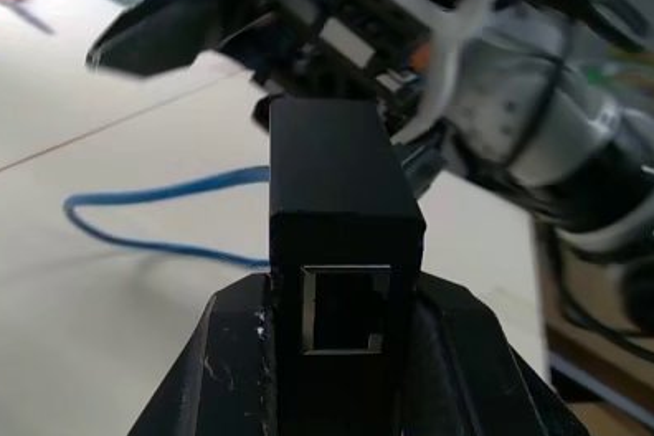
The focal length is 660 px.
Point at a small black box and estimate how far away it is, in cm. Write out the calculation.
Position in the image: (345, 217)
Opposite edges: (272, 311), (411, 313)
Size in pixels = sqrt((411 - 272)^2 + (313 - 311)^2) = 139 px
Real size: about 1.9 cm
Depth = focal length * real size / size in pixels = 660 * 1.9 / 139 = 9.0 cm
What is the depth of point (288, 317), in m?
0.087
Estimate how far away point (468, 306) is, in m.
0.084
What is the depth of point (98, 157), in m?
0.454
